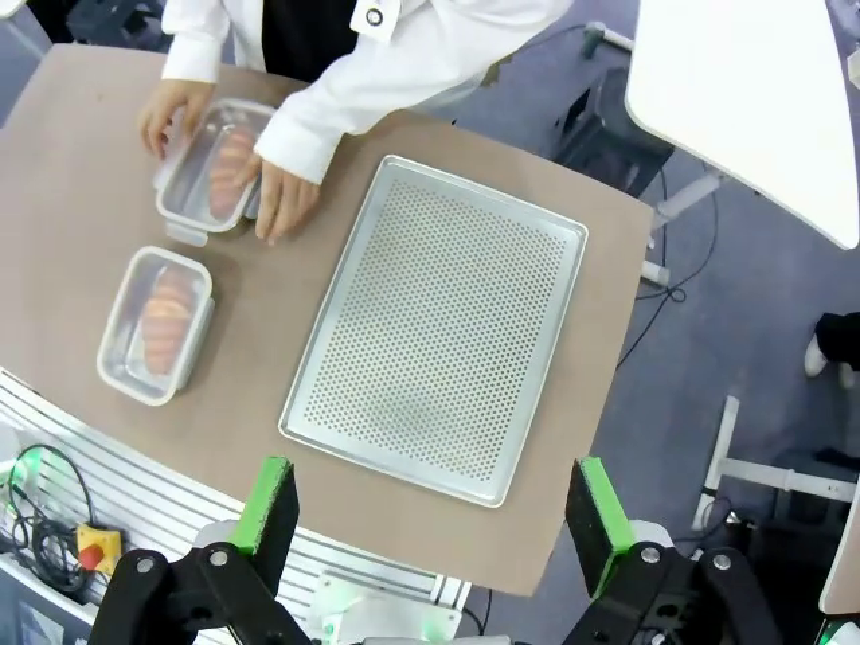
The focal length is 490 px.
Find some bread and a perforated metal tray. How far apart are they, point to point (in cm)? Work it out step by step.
Bread: pixel (237, 147), depth: about 61.7 cm
Perforated metal tray: pixel (419, 382), depth: about 62.6 cm
Difference in the image plane: about 41.7 cm
Depth difference = 62.6 - 61.7 = 0.9 cm
Straight-line distance = sqrt(difference in the image plane^2 + depth difference^2) = sqrt(41.7^2 + 0.9^2) = 41.7 cm
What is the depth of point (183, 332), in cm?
59.1
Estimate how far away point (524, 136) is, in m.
1.652
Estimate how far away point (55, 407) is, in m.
0.713
